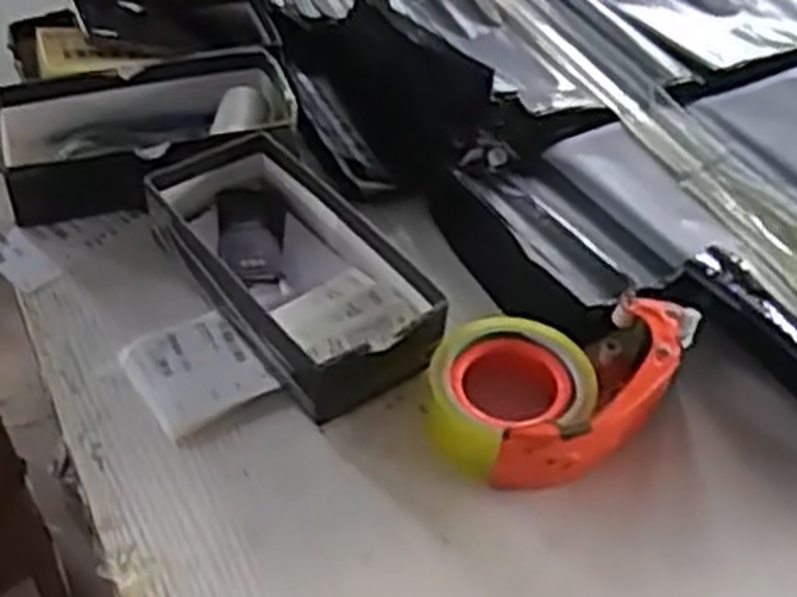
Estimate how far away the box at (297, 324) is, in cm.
72.9
